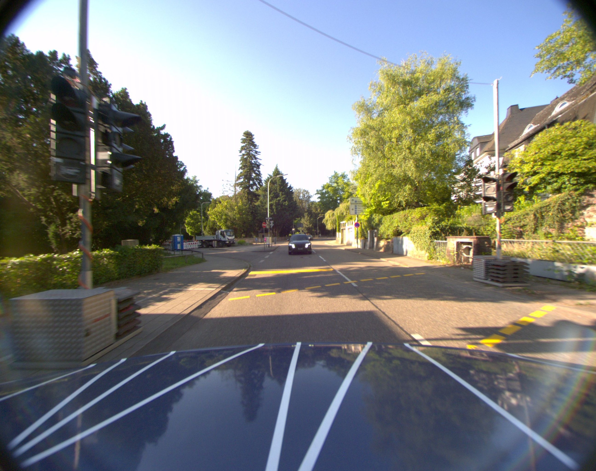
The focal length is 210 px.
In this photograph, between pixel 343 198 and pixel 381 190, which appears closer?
pixel 381 190

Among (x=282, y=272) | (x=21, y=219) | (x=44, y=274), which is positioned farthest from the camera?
(x=21, y=219)

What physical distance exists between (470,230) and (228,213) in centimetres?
4390

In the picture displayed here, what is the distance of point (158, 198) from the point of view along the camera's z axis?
7.73 m

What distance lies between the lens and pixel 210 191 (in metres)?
69.2

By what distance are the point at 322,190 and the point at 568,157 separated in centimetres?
5032

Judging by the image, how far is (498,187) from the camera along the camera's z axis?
20.2ft

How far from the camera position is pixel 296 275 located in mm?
8750

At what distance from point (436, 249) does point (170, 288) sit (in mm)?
12328

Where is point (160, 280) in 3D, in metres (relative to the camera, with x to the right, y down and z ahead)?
(-5.08, 1.58, 7.67)

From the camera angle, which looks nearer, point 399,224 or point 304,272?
point 304,272

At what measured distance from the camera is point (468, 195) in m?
15.5

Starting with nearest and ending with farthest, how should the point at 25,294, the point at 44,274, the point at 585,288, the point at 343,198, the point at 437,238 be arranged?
the point at 25,294 < the point at 44,274 < the point at 585,288 < the point at 437,238 < the point at 343,198

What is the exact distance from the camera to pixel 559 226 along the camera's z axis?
10197 millimetres

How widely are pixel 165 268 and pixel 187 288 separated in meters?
4.54

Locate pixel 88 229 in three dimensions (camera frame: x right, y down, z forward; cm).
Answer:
(-613, -24, 610)

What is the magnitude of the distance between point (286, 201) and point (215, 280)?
4444 centimetres

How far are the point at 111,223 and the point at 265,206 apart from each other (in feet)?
139

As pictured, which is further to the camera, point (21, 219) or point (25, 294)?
point (21, 219)

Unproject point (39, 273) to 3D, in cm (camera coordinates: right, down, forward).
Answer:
(-564, 77, 454)

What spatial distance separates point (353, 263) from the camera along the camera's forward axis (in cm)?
1212

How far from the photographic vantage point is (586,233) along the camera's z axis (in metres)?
9.78

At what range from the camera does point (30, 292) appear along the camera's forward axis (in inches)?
176
